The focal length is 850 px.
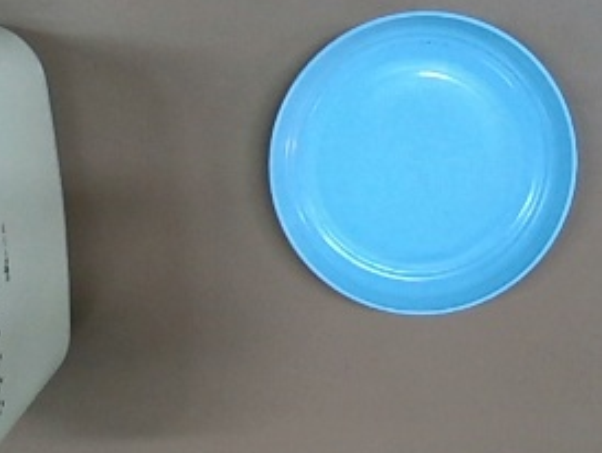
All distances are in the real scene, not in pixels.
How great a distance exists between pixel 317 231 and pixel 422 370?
0.128m

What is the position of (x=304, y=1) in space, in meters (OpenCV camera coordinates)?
(0.002, -0.148, 0.550)

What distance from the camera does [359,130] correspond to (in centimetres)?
56.0

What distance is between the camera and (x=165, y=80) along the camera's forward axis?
1.851ft

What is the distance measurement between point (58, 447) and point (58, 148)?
21.8 cm

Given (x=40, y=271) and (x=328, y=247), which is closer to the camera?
(x=40, y=271)

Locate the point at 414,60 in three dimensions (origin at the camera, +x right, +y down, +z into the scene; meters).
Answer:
(0.074, -0.108, 0.547)

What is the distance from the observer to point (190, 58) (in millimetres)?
561

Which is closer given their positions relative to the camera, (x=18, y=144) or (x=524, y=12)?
(x=18, y=144)

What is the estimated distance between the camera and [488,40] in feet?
1.759

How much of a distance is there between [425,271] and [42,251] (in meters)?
0.248

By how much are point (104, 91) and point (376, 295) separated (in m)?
0.229

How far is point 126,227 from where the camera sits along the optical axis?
58.8 cm

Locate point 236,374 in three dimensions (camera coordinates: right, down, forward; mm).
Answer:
(-46, 104, 612)

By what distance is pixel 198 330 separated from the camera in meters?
0.605

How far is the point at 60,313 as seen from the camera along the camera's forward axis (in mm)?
558

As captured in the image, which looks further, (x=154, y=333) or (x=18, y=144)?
(x=154, y=333)

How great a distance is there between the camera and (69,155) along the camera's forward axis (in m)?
0.577

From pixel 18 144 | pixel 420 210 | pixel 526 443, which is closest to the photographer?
pixel 18 144

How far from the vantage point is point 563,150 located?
1.810 ft

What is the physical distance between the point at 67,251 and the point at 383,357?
22.9 cm

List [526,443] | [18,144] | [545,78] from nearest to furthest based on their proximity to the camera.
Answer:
[18,144] → [545,78] → [526,443]

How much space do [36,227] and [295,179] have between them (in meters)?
0.166
